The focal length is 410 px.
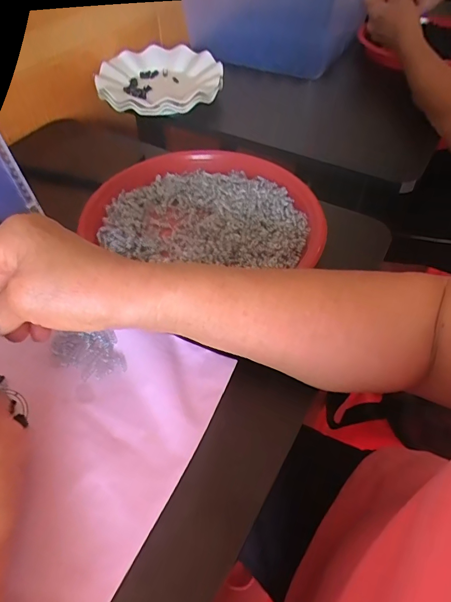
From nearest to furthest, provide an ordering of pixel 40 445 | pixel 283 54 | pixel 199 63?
pixel 40 445 → pixel 199 63 → pixel 283 54

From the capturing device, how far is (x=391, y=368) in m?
0.279

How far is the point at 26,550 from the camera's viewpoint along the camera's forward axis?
9.36 inches

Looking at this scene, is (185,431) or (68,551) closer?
(68,551)

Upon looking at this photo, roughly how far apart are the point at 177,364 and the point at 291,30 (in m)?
0.630

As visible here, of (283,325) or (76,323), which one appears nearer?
(76,323)

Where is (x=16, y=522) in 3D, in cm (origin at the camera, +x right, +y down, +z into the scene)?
(-12.7, 13.4, 24.7)

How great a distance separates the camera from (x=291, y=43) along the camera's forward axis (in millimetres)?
700

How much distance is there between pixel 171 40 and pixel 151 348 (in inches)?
24.62

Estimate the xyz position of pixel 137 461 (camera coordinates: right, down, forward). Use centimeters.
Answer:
(-6.0, 11.0, 27.8)

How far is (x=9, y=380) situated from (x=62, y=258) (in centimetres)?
13.9

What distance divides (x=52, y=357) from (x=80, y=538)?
0.456ft

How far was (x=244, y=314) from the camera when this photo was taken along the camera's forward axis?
265mm

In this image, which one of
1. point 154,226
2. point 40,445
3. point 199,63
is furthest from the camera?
point 199,63

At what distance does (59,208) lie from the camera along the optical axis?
1.698 feet

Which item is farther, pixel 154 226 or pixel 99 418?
pixel 154 226

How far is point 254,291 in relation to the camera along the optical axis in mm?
270

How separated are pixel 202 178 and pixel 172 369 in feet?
0.802

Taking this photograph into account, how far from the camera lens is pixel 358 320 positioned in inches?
10.75

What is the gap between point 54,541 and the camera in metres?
0.243

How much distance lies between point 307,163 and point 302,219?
0.505ft

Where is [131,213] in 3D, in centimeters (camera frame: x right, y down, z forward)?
(-9.9, -9.3, 42.9)

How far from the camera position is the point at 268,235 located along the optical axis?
0.406m
